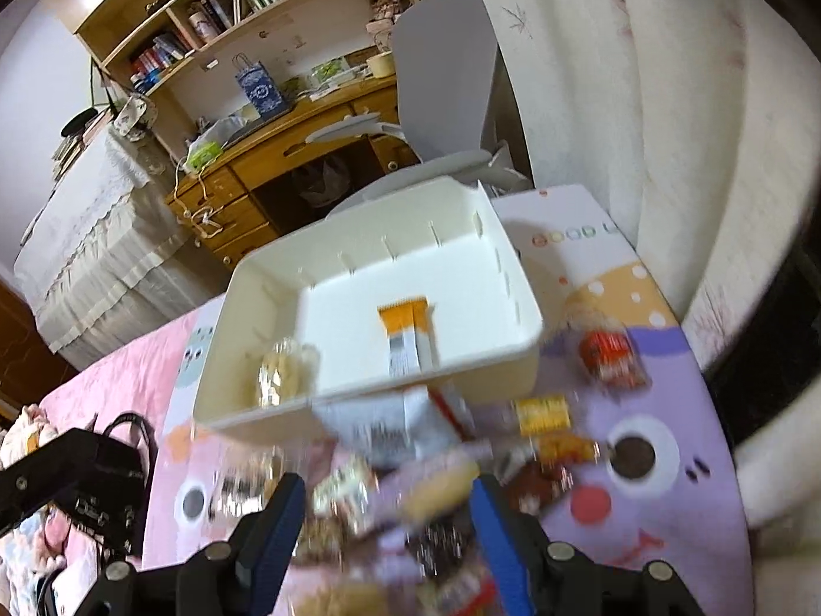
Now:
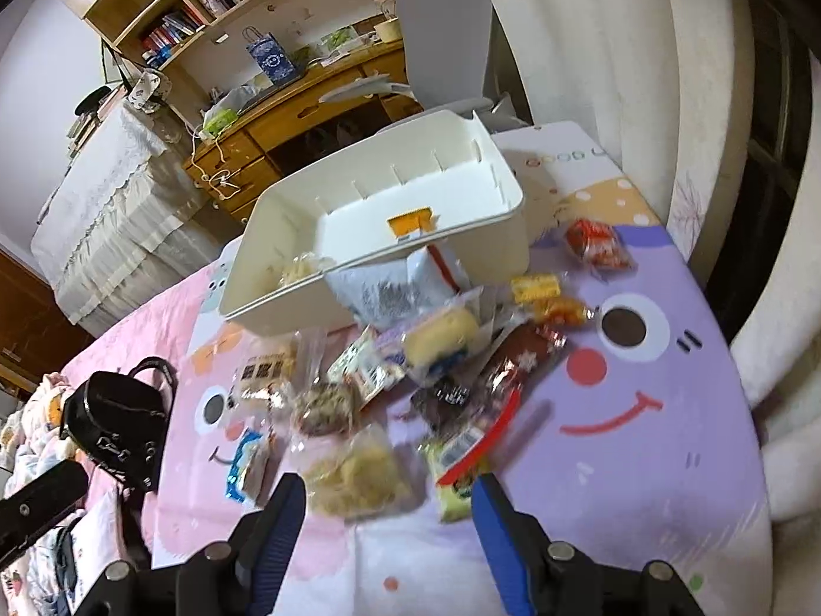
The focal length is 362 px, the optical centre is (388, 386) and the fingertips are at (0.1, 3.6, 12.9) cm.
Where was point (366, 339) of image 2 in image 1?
[355, 467]
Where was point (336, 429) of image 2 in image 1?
[325, 562]
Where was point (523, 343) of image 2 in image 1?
[526, 484]
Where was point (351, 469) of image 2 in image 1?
[342, 608]
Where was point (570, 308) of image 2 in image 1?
[579, 445]
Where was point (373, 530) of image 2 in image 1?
out of view
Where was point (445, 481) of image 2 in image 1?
out of view
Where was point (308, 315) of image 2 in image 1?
[291, 430]
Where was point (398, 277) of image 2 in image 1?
[394, 419]
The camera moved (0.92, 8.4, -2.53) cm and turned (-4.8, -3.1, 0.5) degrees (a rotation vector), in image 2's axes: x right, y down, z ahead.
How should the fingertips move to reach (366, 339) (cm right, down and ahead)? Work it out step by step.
Match in image 1: (355, 467)
Lens distortion: small
With the camera's turn undone = (355, 467) rotated by (4.8, 3.1, -0.5) degrees = (376, 436)
Disparity in y = 436 − 339 = 97 px
Pixels from centre = 436 − 386 = 50 px
Depth = (focal length × move down − pixels from centre × move ahead) ÷ disparity = (362 × 8.4 − 50 × (-2.53)) ÷ 97 = (3040.8 − (-126.5)) ÷ 97 = 3167.3 ÷ 97 = 32.7 cm
Right of the camera = (x − centre x) × depth ÷ focal length = (366 − 388) × 32.7 ÷ 362 = -2.0 cm
Down from the camera = (y − centre y) × depth ÷ focal length = (339 − 386) × 32.7 ÷ 362 = -4.2 cm
From the fingertips = (right, down, depth) − fingertips = (-2.0, -4.2, 32.7) − (0.1, 3.6, 12.9) = (-2.1, -7.8, 19.8) cm
If I closed now, would that point be between the fingertips? no
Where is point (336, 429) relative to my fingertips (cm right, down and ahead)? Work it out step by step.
Match in image 1: (325, 562)
Lens distortion: too large to triangulate
Depth by eye ≈ 29.9 cm
Right of the camera = (x − centre x) × depth ÷ focal length = (336 − 388) × 29.9 ÷ 362 = -4.3 cm
Down from the camera = (y − centre y) × depth ÷ focal length = (429 − 386) × 29.9 ÷ 362 = 3.6 cm
From the fingertips = (right, down, depth) − fingertips = (-4.3, 3.6, 29.9) − (0.1, 3.6, 12.9) = (-4.4, 0.0, 17.0) cm
If I closed now, would that point be between the fingertips? no
